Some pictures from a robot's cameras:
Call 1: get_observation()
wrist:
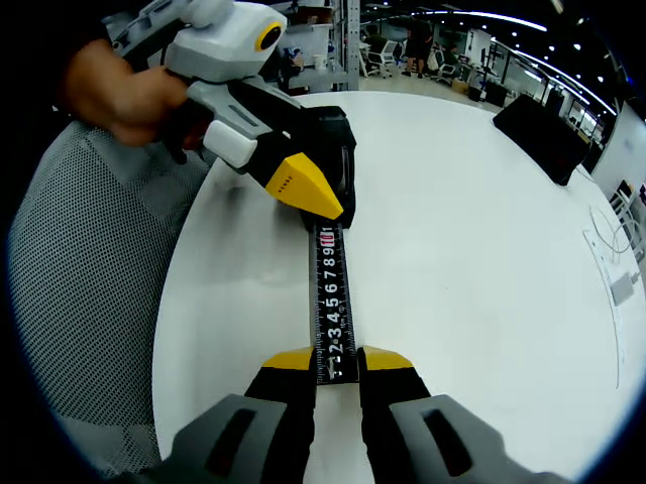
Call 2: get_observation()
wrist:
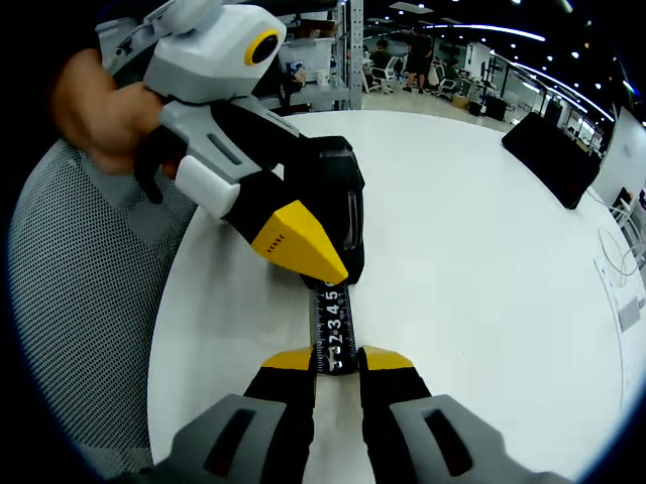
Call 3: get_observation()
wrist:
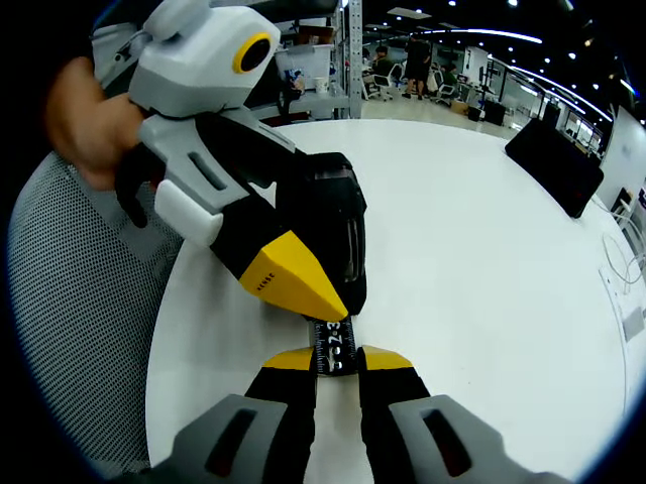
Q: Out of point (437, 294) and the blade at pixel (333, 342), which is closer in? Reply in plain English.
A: Pretty sure it's the blade at pixel (333, 342).
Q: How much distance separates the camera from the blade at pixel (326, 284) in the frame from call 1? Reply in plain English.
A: The blade at pixel (326, 284) in the frame from call 1 sits about 13.4 centimetres away.
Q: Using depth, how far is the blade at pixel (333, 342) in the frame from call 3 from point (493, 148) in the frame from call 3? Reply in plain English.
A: Best guess: 51.0 centimetres.
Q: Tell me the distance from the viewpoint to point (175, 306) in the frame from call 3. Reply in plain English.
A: About 14.3 centimetres from the camera.
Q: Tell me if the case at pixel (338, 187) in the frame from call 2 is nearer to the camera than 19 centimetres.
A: Yep
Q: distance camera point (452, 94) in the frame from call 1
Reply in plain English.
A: Depth: 274.9 centimetres.
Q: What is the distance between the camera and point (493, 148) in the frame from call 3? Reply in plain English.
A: It's about 34.0 centimetres away.
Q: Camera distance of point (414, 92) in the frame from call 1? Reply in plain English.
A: That's 253.9 centimetres.
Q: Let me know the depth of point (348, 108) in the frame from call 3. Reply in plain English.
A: Somewhere near 79.5 centimetres.
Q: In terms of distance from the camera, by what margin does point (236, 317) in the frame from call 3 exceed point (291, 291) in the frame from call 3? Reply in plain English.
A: The gap is 4.9 centimetres.
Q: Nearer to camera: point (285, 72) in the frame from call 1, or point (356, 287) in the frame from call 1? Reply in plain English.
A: Looks like point (356, 287) in the frame from call 1.
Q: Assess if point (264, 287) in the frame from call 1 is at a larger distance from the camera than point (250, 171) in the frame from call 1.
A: Yep
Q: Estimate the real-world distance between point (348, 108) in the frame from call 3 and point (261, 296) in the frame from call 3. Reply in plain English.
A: It's about 94.9 centimetres.
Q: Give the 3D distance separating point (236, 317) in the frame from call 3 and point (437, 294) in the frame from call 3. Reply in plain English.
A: roughly 14.8 centimetres
